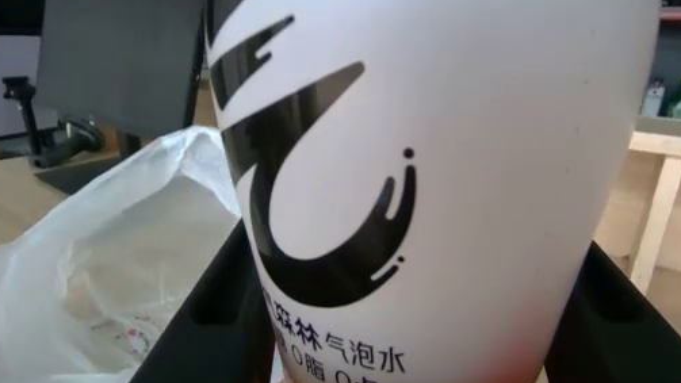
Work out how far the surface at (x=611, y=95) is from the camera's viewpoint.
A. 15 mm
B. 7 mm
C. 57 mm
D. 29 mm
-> C. 57 mm
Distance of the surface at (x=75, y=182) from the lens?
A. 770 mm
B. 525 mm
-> A. 770 mm
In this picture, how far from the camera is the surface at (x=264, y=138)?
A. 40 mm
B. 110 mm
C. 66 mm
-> C. 66 mm
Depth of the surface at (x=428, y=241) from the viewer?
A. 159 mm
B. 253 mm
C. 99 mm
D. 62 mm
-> D. 62 mm
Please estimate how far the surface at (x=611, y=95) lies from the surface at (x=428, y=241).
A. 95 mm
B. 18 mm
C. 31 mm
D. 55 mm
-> C. 31 mm
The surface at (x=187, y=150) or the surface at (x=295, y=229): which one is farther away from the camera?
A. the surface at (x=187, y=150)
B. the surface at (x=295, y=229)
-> A. the surface at (x=187, y=150)
